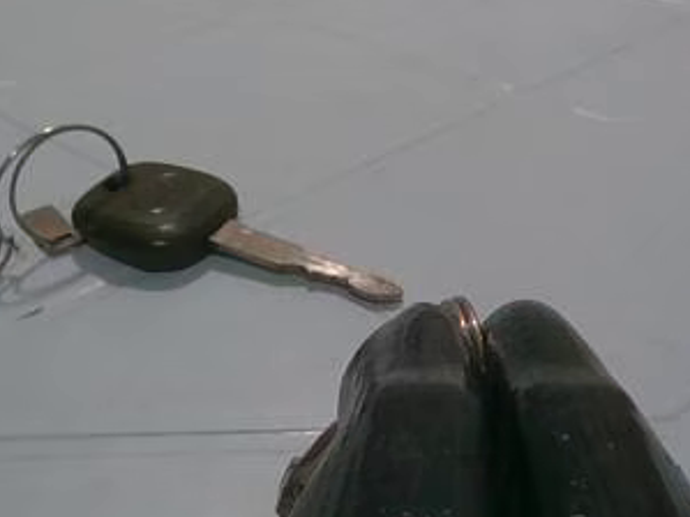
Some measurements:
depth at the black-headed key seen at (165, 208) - 0.212 metres
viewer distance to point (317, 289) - 0.199 metres
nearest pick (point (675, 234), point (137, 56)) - point (675, 234)
